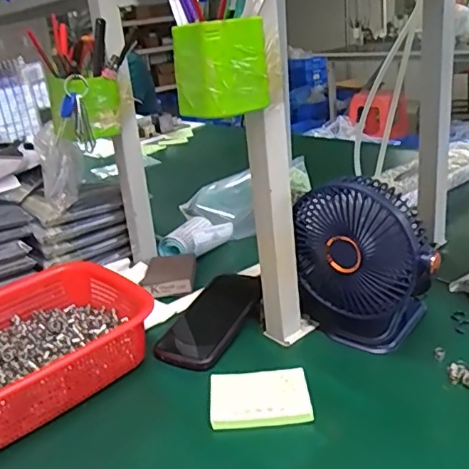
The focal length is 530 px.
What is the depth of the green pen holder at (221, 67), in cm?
49.0
